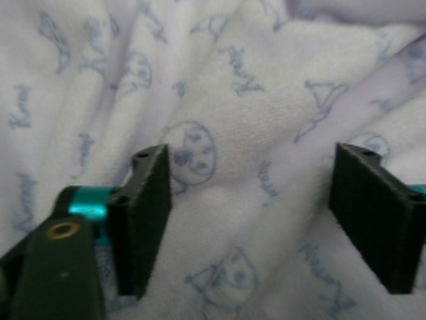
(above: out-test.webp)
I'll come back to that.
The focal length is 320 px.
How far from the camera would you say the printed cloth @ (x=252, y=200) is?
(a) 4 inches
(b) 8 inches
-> a
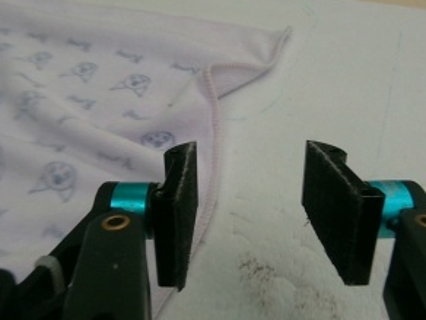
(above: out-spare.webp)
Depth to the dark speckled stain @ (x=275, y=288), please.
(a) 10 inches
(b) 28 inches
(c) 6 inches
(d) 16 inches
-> c
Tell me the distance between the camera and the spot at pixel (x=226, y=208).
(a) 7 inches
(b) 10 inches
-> a
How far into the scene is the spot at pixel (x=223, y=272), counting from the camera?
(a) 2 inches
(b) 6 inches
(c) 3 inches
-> b
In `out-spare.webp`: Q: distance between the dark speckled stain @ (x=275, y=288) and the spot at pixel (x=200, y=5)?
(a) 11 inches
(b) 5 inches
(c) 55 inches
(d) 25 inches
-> a
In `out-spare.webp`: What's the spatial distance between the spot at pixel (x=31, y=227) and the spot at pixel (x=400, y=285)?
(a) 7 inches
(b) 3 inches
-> a
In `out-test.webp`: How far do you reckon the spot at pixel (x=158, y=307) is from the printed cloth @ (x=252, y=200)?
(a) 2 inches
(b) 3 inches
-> a
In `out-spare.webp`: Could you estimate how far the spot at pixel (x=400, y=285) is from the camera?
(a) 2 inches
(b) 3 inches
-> b
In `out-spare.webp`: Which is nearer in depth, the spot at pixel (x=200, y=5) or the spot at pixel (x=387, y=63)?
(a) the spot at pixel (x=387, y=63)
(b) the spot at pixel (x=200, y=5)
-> a
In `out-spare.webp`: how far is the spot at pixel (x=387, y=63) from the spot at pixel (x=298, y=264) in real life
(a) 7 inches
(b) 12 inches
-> a
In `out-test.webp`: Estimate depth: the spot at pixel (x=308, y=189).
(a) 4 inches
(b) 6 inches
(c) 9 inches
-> a
